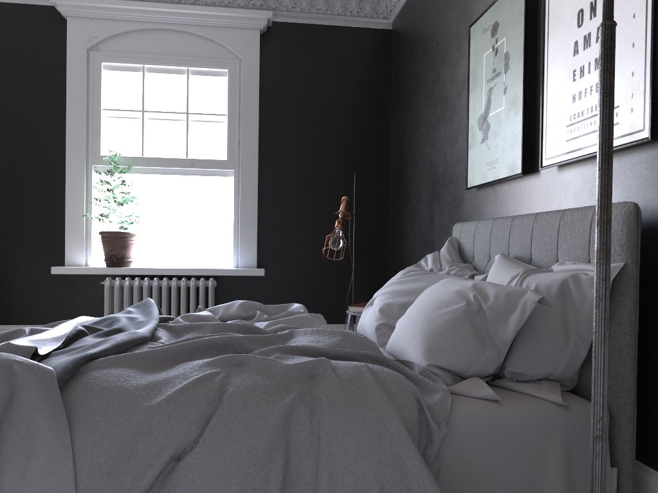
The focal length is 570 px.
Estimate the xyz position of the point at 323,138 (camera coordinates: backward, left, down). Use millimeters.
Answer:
(-5999, 54, -1131)

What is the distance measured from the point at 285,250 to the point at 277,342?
135 inches

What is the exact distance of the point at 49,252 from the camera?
5618 millimetres

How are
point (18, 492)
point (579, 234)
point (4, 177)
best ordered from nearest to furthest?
point (18, 492), point (579, 234), point (4, 177)

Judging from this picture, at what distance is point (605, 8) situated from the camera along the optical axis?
1.31 metres

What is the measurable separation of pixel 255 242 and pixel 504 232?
128 inches

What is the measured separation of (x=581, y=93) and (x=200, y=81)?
13.6 ft

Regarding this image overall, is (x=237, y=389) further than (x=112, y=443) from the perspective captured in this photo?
Yes

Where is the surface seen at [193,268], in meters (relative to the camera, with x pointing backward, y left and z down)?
(-5.52, 1.31, 0.22)

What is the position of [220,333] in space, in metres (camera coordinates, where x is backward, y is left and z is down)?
(-2.70, 0.51, 0.41)

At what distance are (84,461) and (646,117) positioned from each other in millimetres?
2198

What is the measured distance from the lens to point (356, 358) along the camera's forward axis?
2.25 meters

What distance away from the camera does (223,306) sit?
10.5ft

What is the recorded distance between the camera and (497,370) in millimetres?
2236

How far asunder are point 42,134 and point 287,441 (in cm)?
498

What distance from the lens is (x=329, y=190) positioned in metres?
6.00

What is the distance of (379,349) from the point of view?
2.41 meters

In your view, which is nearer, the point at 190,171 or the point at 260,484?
the point at 260,484

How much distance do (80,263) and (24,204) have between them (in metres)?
0.81

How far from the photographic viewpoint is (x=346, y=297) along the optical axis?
602 cm

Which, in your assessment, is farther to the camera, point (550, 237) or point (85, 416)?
point (550, 237)

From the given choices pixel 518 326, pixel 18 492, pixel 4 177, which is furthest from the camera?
pixel 4 177

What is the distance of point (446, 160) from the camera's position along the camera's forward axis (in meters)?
4.34
